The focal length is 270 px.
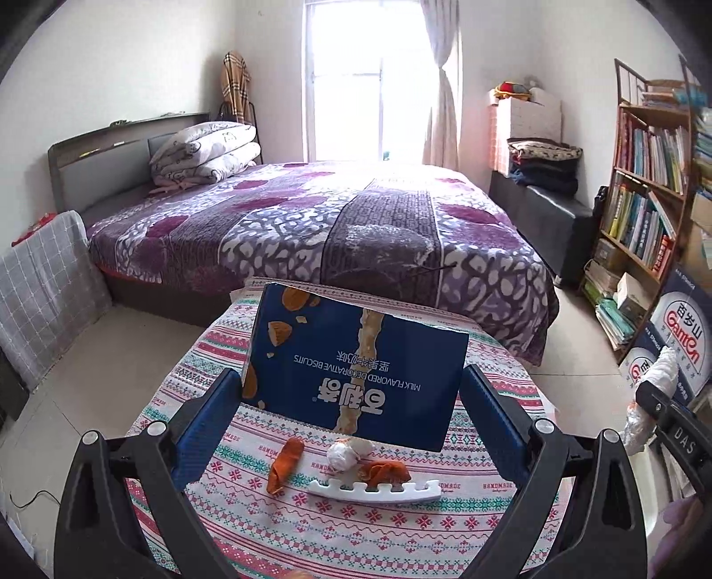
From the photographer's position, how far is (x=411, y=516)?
223mm

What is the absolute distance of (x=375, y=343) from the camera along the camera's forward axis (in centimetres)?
11.0

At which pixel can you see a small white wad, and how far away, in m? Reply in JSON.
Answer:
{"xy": [345, 452], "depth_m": 0.269}

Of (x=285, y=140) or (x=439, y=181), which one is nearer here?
(x=439, y=181)

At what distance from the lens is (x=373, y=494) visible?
9.43 inches

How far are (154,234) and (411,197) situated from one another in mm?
907

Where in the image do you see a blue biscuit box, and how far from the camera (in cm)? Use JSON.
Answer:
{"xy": [356, 370], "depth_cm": 10.7}

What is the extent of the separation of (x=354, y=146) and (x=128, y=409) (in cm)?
263.1

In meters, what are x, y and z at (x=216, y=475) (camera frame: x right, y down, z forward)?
(-0.164, 0.220, 0.252)

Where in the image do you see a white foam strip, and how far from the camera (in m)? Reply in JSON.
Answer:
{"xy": [373, 496], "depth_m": 0.238}

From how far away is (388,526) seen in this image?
0.21m

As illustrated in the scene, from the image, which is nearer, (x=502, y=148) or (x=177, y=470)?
(x=177, y=470)

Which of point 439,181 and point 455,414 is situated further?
point 439,181

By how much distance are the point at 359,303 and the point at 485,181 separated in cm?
229.5

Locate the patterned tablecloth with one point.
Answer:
[400, 535]

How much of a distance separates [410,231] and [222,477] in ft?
2.00

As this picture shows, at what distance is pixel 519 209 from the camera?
150.9 centimetres

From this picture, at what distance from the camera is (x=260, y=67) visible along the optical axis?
6.261ft

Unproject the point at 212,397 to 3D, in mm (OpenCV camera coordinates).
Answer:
(-49, 36, 84)

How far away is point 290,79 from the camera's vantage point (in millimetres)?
1975

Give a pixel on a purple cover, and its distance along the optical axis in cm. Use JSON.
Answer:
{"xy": [333, 232], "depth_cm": 63.1}

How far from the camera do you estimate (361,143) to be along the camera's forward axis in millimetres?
2341
